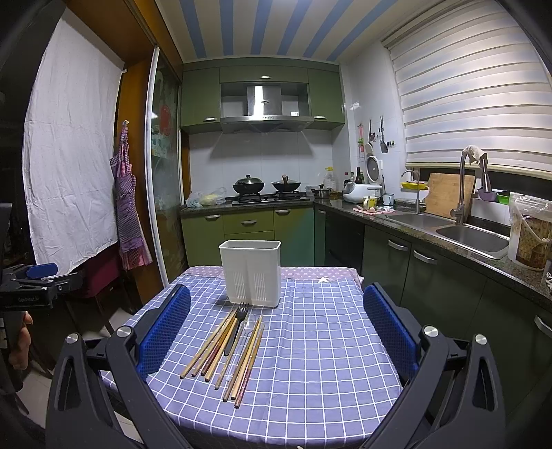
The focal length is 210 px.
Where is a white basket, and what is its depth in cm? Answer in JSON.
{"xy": [252, 268], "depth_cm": 49.6}
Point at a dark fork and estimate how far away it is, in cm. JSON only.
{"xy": [242, 311], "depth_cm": 49.9}
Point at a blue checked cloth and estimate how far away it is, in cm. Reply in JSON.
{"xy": [323, 385], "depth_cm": 26.8}
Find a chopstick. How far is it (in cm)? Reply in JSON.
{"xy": [257, 343], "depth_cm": 38.1}
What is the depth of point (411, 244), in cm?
77.9
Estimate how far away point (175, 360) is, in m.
0.321
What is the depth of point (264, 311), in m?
0.499
